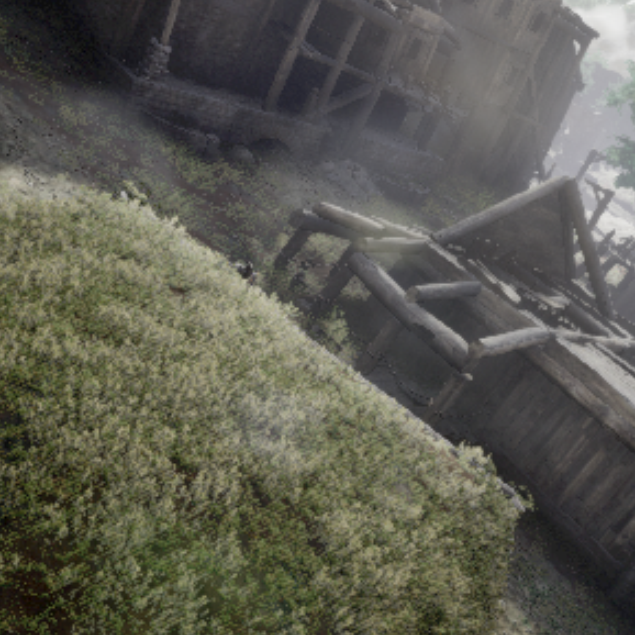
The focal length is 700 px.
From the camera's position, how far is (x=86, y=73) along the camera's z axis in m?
23.6

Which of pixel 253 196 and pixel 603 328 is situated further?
pixel 253 196

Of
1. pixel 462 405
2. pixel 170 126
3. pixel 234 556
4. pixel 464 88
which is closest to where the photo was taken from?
pixel 234 556

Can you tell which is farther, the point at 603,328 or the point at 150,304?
the point at 603,328

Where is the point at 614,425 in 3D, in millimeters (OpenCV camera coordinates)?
(6514, 2343, 15191)

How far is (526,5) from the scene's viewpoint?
3400cm

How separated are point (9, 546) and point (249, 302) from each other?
17.7 ft

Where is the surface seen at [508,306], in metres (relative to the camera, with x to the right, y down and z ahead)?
(4.79, -0.29, 17.37)

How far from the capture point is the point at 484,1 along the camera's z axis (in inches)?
1401

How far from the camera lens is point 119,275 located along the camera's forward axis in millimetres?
9327

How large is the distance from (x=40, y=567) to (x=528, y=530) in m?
12.1

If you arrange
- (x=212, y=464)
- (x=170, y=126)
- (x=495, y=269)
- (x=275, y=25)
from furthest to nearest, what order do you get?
(x=275, y=25)
(x=170, y=126)
(x=495, y=269)
(x=212, y=464)

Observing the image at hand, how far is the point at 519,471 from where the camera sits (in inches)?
653

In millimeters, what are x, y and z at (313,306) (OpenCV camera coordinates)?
(-84, -310, 18824)

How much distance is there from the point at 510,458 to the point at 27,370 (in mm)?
12445

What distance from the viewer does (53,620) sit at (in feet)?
18.8

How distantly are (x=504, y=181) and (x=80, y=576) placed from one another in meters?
40.6

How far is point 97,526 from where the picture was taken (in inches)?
253

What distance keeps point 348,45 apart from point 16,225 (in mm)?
20281

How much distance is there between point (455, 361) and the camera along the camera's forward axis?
15545mm

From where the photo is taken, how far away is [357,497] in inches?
322

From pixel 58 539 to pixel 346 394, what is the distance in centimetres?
447

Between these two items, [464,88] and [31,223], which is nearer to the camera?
[31,223]
